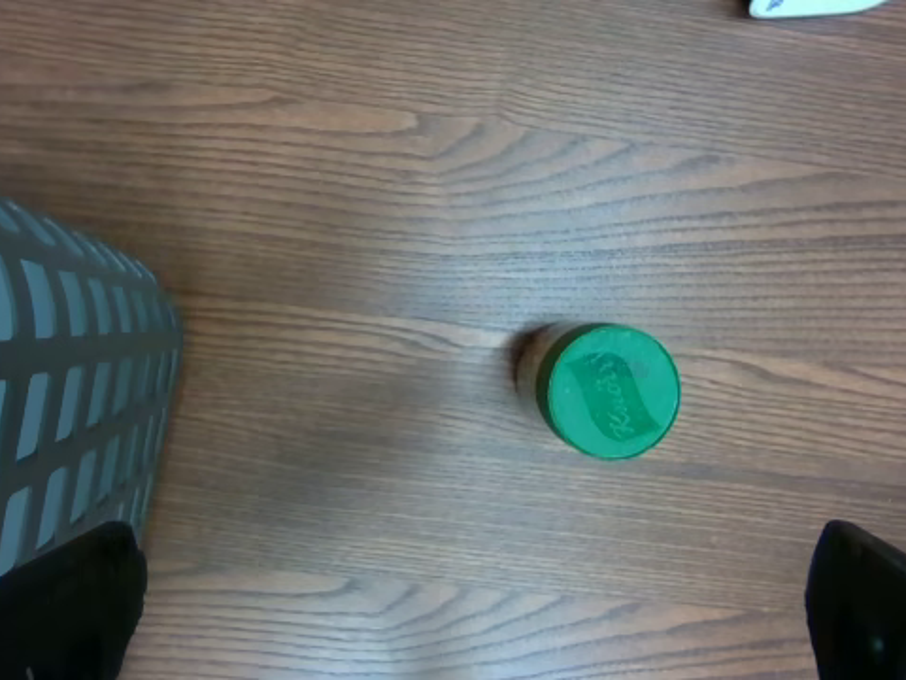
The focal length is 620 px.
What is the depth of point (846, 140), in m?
0.381
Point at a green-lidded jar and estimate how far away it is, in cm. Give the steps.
Position in the image: (597, 374)
Edge pixels: (599, 323), (599, 458)
Size in pixels = 458 - 323 = 135 px
Actual size ≈ 6.4 cm
Distance from the camera = focal length * actual size / size in pixels = 620 * 6.4 / 135 = 29.4 cm
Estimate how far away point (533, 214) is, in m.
0.371
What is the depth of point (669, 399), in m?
0.294
